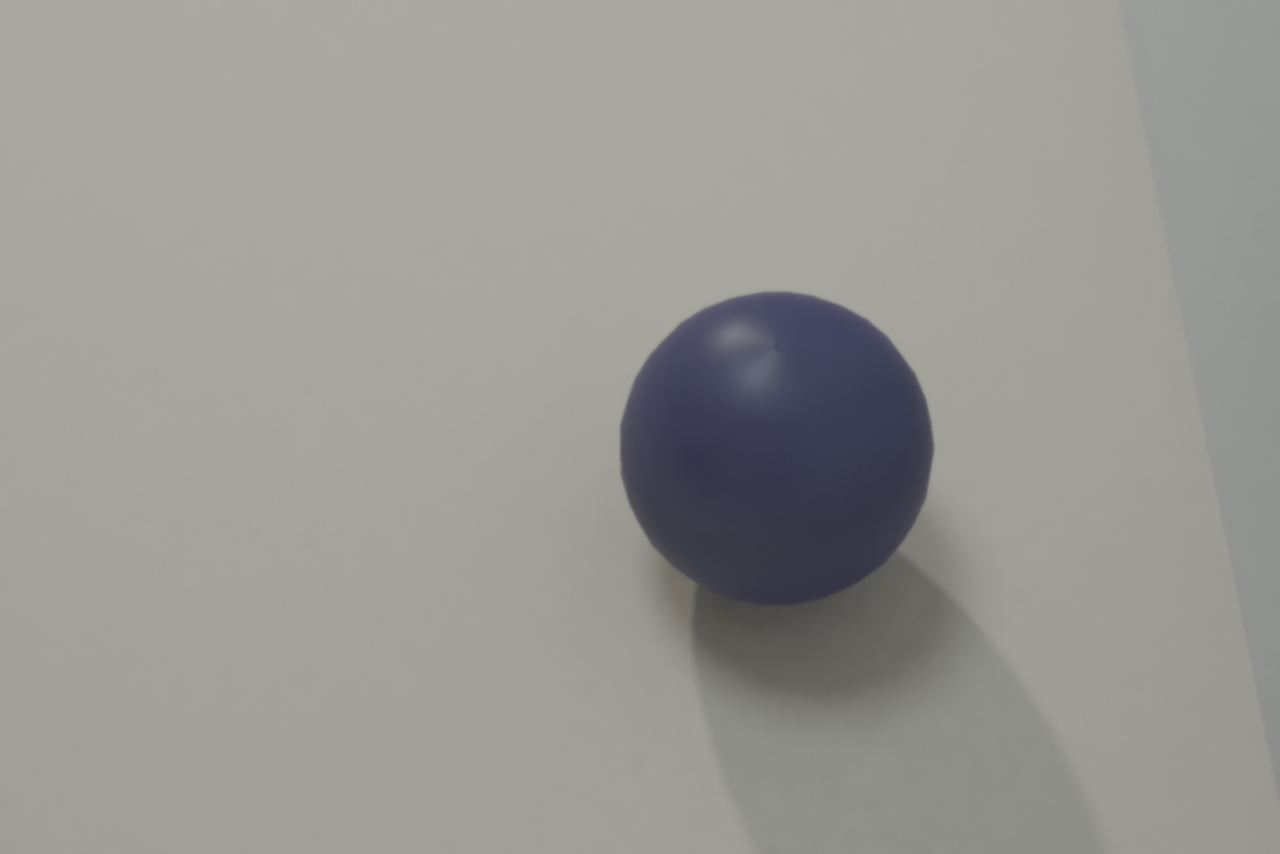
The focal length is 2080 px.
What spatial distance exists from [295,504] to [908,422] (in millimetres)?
104

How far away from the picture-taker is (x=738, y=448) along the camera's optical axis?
0.29 metres

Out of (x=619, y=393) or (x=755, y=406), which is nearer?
(x=755, y=406)

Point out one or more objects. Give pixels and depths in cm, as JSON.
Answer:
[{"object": "ball", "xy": [776, 448], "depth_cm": 29.2}]

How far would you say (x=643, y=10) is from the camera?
16.30 inches

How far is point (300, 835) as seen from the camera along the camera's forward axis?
0.30 m

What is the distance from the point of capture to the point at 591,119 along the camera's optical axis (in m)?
0.40

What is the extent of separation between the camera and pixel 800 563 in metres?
0.30

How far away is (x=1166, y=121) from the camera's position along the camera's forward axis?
0.37m

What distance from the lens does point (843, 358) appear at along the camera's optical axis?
0.30 metres

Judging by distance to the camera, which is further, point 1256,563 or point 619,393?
point 619,393

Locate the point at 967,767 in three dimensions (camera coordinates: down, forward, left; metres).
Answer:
(0.050, 0.309, -0.049)

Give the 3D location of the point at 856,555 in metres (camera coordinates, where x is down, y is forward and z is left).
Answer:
(0.019, 0.301, -0.031)

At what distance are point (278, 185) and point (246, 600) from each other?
0.09m

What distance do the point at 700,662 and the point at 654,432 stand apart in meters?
0.04

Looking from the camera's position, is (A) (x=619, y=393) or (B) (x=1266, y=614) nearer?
(B) (x=1266, y=614)

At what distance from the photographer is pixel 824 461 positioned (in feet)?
0.96

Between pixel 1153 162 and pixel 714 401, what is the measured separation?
129 mm
